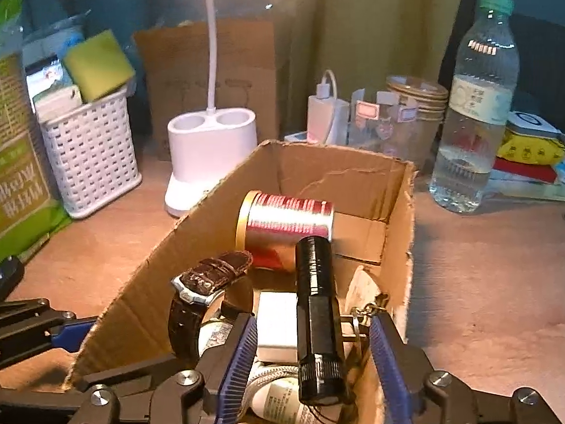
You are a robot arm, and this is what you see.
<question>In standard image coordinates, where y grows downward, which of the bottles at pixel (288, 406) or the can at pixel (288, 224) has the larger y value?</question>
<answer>the bottles</answer>
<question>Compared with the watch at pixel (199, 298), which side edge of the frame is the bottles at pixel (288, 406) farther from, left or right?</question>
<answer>left</answer>
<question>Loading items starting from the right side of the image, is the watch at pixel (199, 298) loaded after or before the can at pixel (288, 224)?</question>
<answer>after</answer>
